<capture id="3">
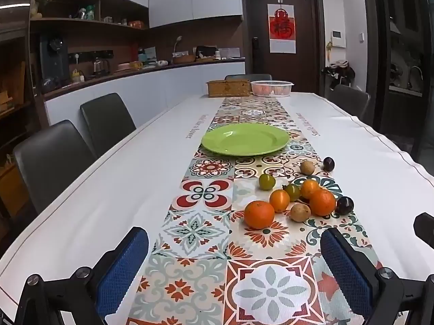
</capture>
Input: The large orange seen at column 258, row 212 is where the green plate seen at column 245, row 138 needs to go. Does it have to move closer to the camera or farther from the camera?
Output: closer
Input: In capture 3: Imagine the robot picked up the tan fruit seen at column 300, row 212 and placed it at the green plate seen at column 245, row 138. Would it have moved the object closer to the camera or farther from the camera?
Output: farther
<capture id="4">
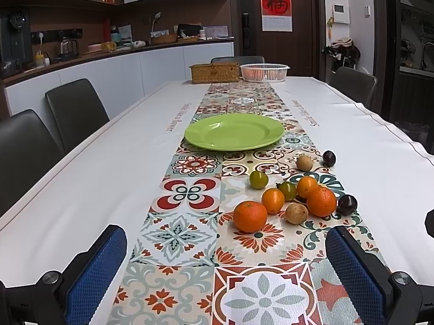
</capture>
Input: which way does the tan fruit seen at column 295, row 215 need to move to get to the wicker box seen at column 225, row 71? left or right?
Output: left
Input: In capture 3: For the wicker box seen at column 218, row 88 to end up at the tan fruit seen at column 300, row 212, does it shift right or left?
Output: right
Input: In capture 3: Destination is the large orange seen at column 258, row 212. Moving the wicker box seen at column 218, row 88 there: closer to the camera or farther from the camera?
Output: closer
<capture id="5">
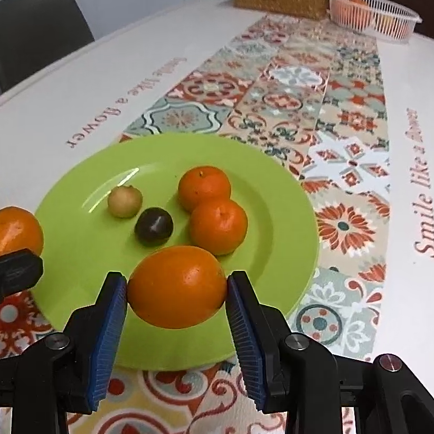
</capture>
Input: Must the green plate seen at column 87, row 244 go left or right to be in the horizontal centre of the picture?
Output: right
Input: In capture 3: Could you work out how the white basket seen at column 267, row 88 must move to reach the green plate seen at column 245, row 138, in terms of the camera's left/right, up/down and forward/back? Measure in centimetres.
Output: 17 centimetres to the left, 40 centimetres down, 60 centimetres back
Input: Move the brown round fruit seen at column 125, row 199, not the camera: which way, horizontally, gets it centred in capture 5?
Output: right
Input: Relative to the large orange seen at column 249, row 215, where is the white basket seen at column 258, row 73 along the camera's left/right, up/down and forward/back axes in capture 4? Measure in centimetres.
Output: 14 centimetres to the right, 51 centimetres up, 92 centimetres forward
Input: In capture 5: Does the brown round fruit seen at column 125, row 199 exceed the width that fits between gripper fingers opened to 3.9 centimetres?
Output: no
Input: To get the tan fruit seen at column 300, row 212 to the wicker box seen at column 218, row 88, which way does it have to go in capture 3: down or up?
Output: up
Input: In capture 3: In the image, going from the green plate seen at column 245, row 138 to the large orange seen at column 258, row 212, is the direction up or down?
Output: down
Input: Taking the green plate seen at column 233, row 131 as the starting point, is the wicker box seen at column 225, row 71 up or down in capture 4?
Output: up
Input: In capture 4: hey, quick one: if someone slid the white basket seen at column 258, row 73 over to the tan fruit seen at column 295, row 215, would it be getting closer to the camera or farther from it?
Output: closer
